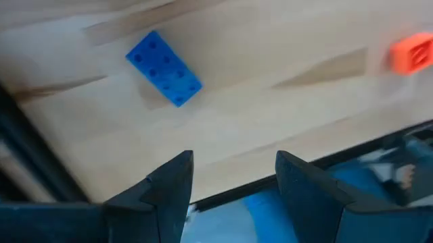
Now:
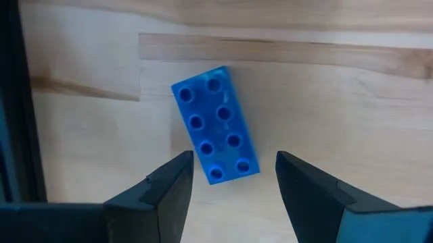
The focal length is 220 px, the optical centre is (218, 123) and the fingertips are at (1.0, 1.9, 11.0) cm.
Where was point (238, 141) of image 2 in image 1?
[183, 73]
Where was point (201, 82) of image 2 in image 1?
[144, 46]
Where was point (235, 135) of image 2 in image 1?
[179, 70]
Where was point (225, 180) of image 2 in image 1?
[186, 100]
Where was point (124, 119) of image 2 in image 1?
[102, 94]
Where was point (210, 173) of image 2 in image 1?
[174, 100]
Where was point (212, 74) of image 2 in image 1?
[148, 38]
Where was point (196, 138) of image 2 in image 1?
[157, 82]
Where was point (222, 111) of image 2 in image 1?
[165, 57]
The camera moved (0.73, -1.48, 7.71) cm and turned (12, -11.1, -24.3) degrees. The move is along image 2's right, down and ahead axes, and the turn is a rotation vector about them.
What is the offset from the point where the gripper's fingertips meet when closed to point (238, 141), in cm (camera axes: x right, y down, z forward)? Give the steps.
Same point in image 1: (183, 73)
Lens distortion: small
Without the rotation = (183, 73) rotated by (-12, 11.1, 24.3) degrees = (239, 118)
Parallax in y = 118 - 141 = -23 px
Pixels from centre = 118 - 123 = -5 px
Depth = (focal length * move down - pixels from centre * move ahead) / parallax = (220 * (-1.48) - (-5) * 7.71) / (-23) = (-325.6 - (-38.55)) / (-23) = -287.05 / (-23) = 12.5 cm
Right of the camera = (x - centre x) * depth / focal length = (238 - 218) * 12.5 / 220 = 1.1 cm
Down from the camera = (y - centre y) * depth / focal length = (141 - 123) * 12.5 / 220 = 1.0 cm
From the fingertips = (right, down, depth) - fingertips = (1.1, 1.0, 12.5) - (1.0, 1.9, 11.0) = (0.1, -0.9, 1.5) cm
Between the fingers? no
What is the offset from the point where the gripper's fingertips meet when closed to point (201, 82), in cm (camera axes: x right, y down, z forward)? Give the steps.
Same point in image 1: (144, 46)
Lens distortion: small
Without the rotation = (144, 46) rotated by (-12, 11.1, 24.3) degrees = (216, 83)
Parallax in x = 216 - 201 = 15 px
Pixels from centre = 216 - 218 = -2 px
Depth = (focal length * move right - pixels from centre * move ahead) / parallax = (220 * 0.73 - (-2) * 7.71) / 15 = (160.6 - (-15.42)) / 15 = 176.02 / 15 = 11.7 cm
Right of the camera = (x - centre x) * depth / focal length = (201 - 218) * 11.7 / 220 = -0.9 cm
Down from the camera = (y - centre y) * depth / focal length = (82 - 123) * 11.7 / 220 = -2.2 cm
From the fingertips = (right, down, depth) - fingertips = (-0.9, -2.2, 11.7) - (1.0, 1.9, 11.0) = (-1.9, -4.1, 0.7) cm
Between the fingers? no
